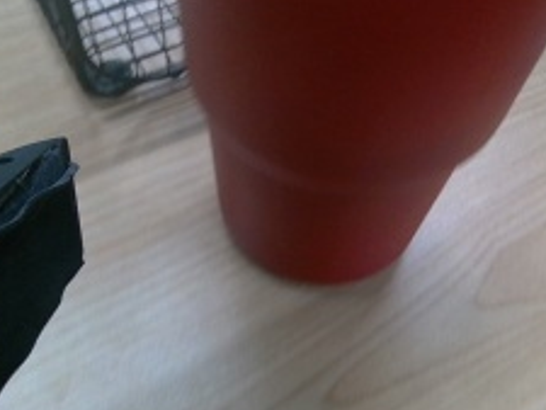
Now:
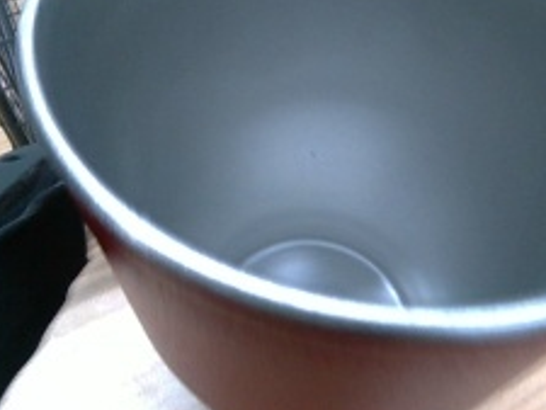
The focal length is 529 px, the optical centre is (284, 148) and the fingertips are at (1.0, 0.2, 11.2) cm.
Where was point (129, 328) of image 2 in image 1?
[156, 186]
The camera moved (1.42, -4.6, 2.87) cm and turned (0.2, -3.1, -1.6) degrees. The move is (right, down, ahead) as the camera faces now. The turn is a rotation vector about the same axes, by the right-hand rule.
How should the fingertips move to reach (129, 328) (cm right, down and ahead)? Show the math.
In image 1: (156, 186)
Lens distortion: small
Corrected for the turn = (156, 186) rotated by (-0.2, 3.1, 1.6) degrees = (185, 184)
Shift in y = 184 - 328 = -144 px
Pixels from centre = 184 - 148 = 36 px
Depth = (focal length × move down - pixels from centre × move ahead) / shift = (529 × (-4.6) - 36 × 2.87) / (-144) = (-2433.4 - 103.32) / (-144) = -2536.72 / (-144) = 17.6 cm
Right of the camera = (x - centre x) × depth / focal length = (129 - 284) × 17.6 / 529 = -5.2 cm
Down from the camera = (y - centre y) × depth / focal length = (328 - 148) × 17.6 / 529 = 6.0 cm
From the fingertips = (right, down, depth) - fingertips = (-5.2, 6.0, 17.6) - (1.0, 0.2, 11.2) = (-6.2, 5.8, 6.4) cm
Would closing now pinch that exact spot? no
